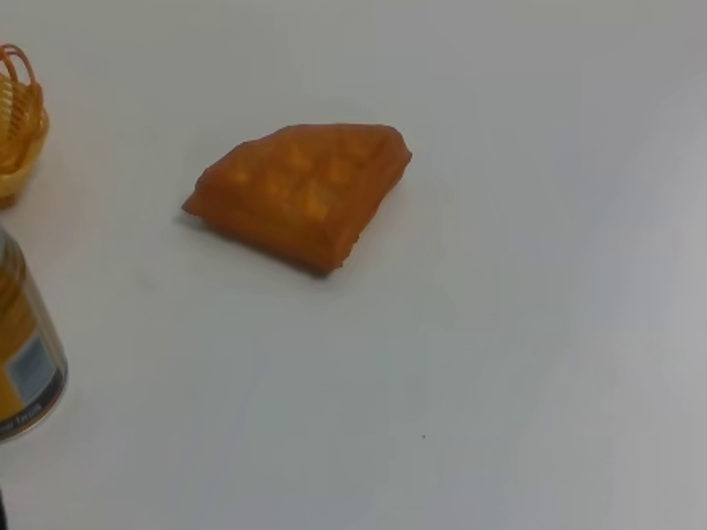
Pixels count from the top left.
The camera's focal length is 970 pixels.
Range to the spot at pixel <525, 416>, in centimeters? Answer: 41.7
Estimate the distance between the camera and the spot at pixel <119, 276>. (in centimeters) Answer: 46.4
depth from camera for the spot at pixel <89, 293>
(in centimeters) Answer: 45.8
What depth would a depth sensor at the camera report for the spot at pixel <487, 287>, in centimeters? Answer: 46.2
By what amount is the spot at pixel <221, 166> deeper than the spot at pixel <318, 455>, in centimeters? Answer: 7.0
distance camera the spot at pixel <413, 384>
(in centimeters) Answer: 42.7
Roughly how far is the spot at pixel <487, 287> from the spot at pixel <525, 416> in the actual scene, in centimeters? Answer: 7.2
Distance from the spot at pixel <119, 276> to the spot at pixel <221, 166>, in centimeters? Answer: 7.1
